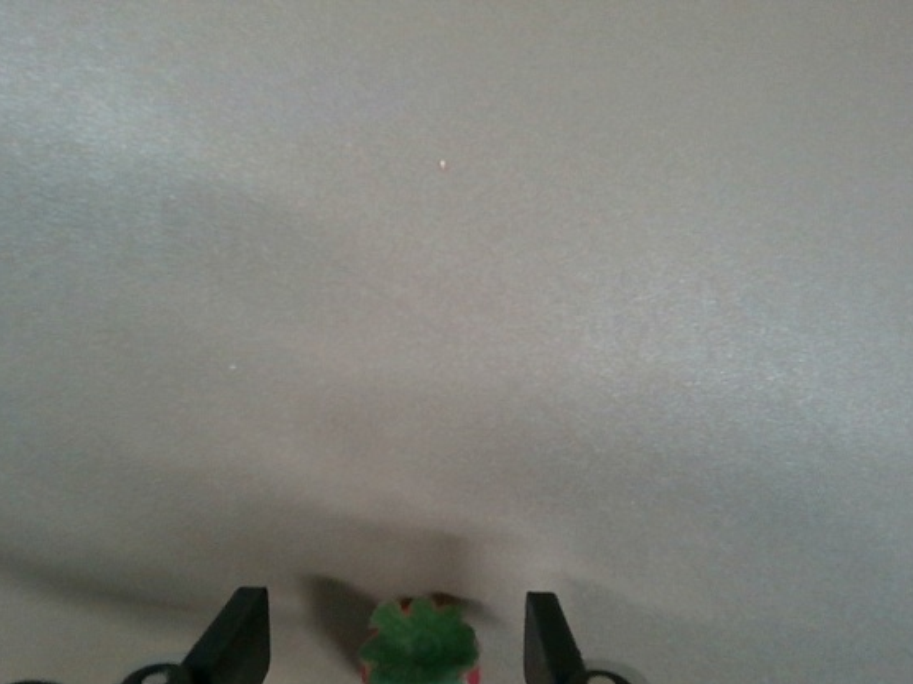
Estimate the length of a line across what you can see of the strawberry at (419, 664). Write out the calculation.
Real size ~ 2.8 cm
Opposite edges: (362, 673), (477, 656)
Size in pixels = sqrt((477 - 362)**2 + (673 - 656)**2) = 116 px
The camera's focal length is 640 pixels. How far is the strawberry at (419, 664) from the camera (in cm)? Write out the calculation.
Distance from the camera = focal length * real size / size in pixels = 640 * 2.8 / 116 = 15.4 cm
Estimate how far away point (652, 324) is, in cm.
16.6
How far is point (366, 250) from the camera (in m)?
0.160
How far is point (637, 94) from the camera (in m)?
0.157
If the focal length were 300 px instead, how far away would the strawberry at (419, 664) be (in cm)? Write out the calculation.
Distance from the camera = focal length * real size / size in pixels = 300 * 2.8 / 116 = 7.2 cm
